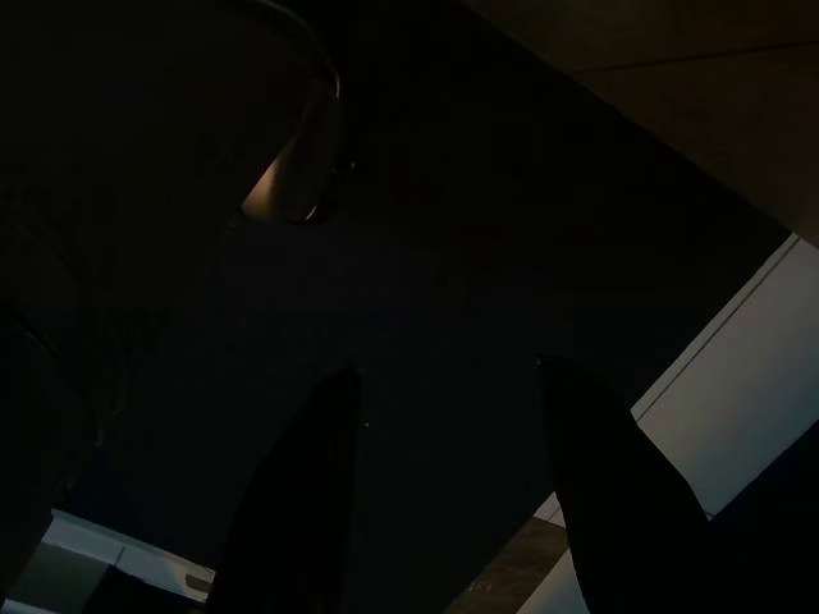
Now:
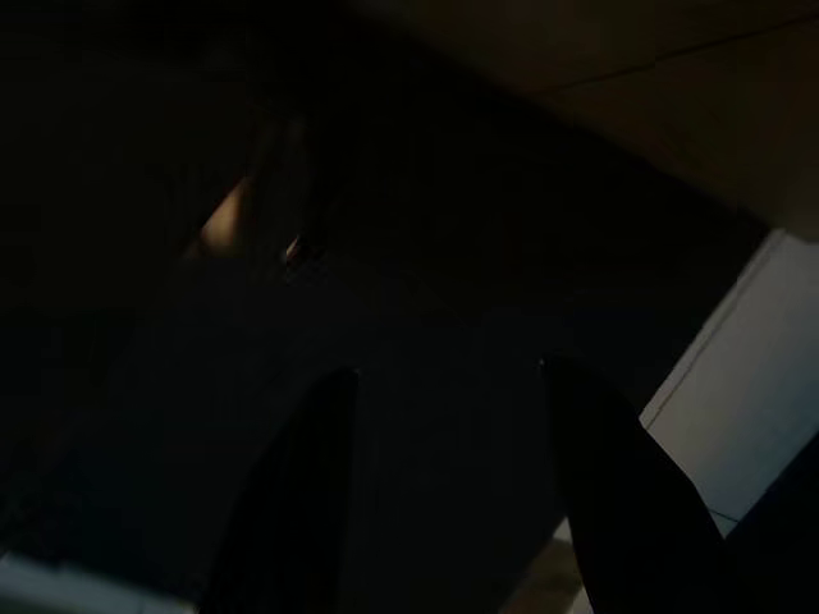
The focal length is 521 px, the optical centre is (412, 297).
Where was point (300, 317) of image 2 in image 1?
[305, 281]
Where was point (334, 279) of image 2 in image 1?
[344, 245]
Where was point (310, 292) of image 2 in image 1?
[317, 256]
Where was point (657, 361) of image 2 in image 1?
[662, 357]
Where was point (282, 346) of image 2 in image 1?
[284, 308]
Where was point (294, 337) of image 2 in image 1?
[298, 300]
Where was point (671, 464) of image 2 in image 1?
on the gripper
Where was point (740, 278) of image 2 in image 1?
[757, 281]
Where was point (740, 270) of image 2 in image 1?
[758, 273]
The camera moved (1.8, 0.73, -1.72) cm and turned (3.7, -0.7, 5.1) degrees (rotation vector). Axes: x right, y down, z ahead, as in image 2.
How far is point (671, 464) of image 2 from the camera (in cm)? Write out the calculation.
Same point in image 1: it moves with the camera, so can't triangulate
Estimated depth ≈ 7.9 cm
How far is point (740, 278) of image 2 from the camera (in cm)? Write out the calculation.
Same point in image 1: (757, 281)
Lens distortion: small
Without the rotation = (757, 281) rotated by (-3.7, 0.7, -5.1) degrees = (764, 284)
Shift in x = 764 − 740 = 24 px
Pixels from centre = 764 − 412 = 352 px
Depth = (focal length × move right − pixels from centre × move ahead) ÷ shift = (521 × 1.8 − 352 × (-1.72)) ÷ 24 = (937.8 − (-605.44)) ÷ 24 = 1543.24 ÷ 24 = 64.3 cm
